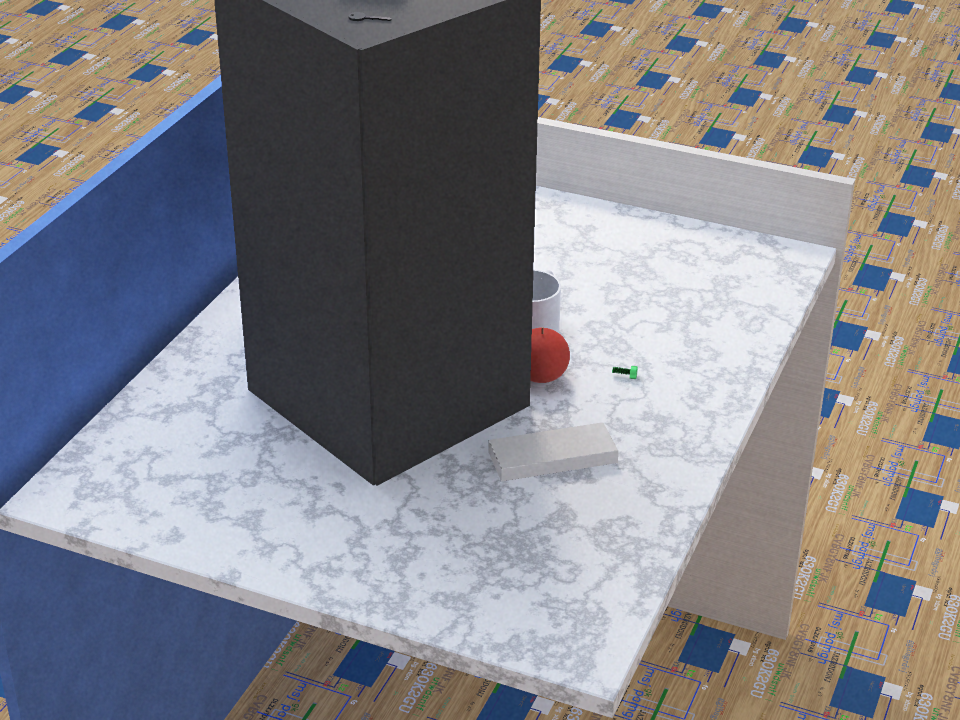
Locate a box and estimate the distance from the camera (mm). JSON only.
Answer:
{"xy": [552, 451], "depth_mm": 2273}

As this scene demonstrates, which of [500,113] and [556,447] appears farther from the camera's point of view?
[556,447]

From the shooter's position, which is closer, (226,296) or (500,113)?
(500,113)

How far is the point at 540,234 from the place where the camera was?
9.107 feet

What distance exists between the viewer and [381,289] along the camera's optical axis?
2088 mm

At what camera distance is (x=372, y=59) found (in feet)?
6.282

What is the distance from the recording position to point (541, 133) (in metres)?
2.849

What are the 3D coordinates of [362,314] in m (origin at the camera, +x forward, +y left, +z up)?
(2.103, 0.143, 0.055)

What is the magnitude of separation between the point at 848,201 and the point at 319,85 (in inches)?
40.97

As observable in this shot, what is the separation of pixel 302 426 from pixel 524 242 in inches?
15.62

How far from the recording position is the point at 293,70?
2014 mm

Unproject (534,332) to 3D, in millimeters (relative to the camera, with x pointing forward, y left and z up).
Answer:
(2413, -76, 38)

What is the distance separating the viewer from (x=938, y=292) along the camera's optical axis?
4222mm

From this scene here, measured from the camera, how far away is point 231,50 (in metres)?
2.104

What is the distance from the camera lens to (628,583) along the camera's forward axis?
6.873 ft

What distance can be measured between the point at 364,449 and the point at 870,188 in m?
2.762

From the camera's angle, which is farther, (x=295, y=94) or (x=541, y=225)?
(x=541, y=225)

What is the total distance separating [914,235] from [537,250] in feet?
6.562
